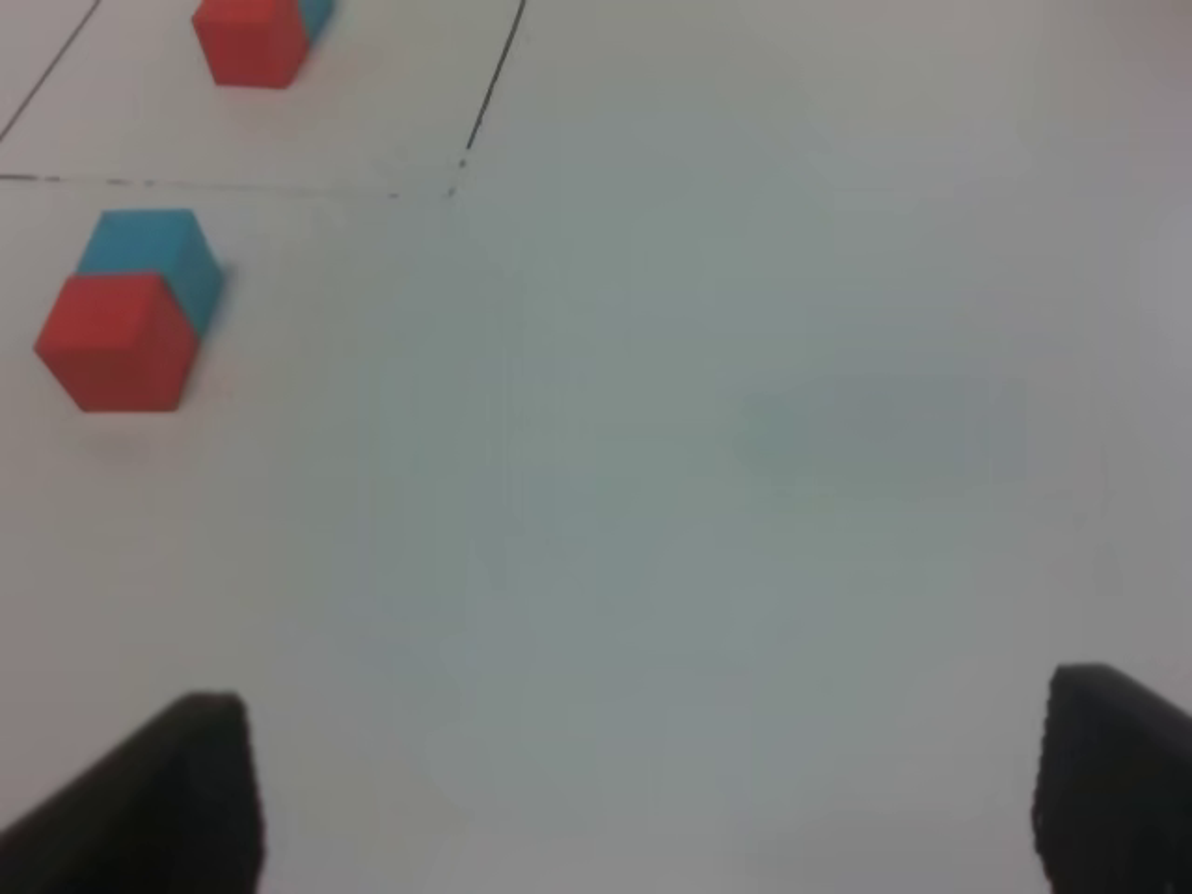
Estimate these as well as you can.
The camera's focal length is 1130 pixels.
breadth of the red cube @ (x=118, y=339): 6 cm
